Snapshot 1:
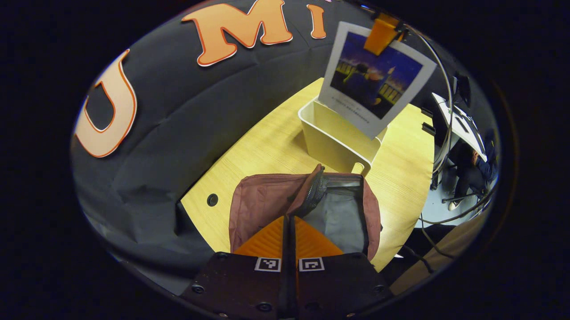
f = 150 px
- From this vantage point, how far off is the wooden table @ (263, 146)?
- The wooden table @ (263, 146) has a depth from the camera of 0.56 m.
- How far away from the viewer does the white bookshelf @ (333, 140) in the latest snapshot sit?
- Along the camera's viewing axis, the white bookshelf @ (333, 140) in the latest snapshot is 0.33 m out.
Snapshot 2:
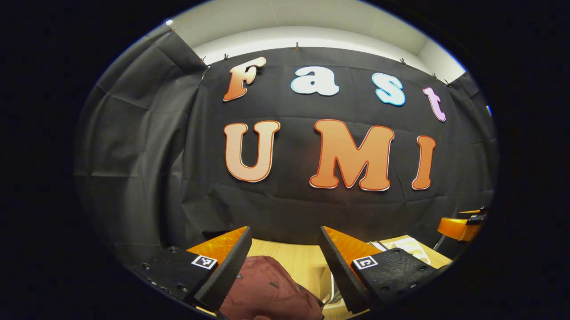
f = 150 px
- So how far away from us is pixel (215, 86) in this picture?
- Looking through the camera, pixel (215, 86) is about 0.68 m away.
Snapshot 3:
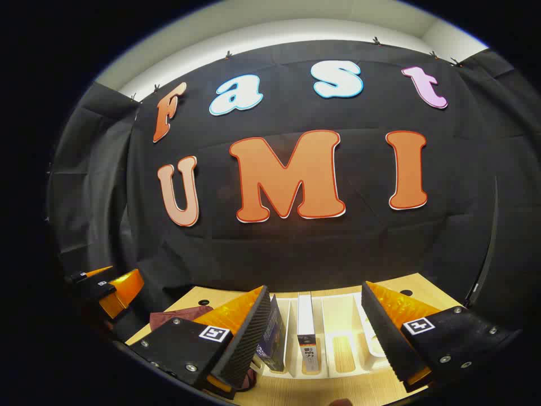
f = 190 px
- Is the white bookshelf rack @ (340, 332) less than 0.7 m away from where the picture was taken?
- Yes.
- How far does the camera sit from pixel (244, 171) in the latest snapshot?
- Pixel (244, 171) in the latest snapshot appears at a camera distance of 0.60 m.
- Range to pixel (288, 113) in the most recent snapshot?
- The estimated depth of pixel (288, 113) in the most recent snapshot from the camera is 0.54 m.
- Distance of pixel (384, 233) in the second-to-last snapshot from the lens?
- Along the camera's viewing axis, pixel (384, 233) in the second-to-last snapshot is 0.56 m out.
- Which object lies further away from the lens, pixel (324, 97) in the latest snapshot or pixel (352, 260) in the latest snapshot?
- From the camera's viewpoint, the farther of pixel (324, 97) in the latest snapshot and pixel (352, 260) in the latest snapshot is pixel (352, 260) in the latest snapshot.
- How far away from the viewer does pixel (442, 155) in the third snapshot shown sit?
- From where the picture was taken, pixel (442, 155) in the third snapshot shown is about 0.43 m away.
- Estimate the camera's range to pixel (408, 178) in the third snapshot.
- The distance from the camera to pixel (408, 178) in the third snapshot is 0.48 m.
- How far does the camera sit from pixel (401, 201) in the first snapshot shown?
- Measured from the camera, pixel (401, 201) in the first snapshot shown is 0.33 m away.
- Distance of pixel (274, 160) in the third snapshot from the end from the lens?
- Pixel (274, 160) in the third snapshot from the end has a depth from the camera of 0.52 m.
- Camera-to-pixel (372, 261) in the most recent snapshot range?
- Pixel (372, 261) in the most recent snapshot appears at a camera distance of 0.59 m.
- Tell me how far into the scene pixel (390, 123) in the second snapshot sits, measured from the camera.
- The distance between the lens and pixel (390, 123) in the second snapshot is 0.49 m.
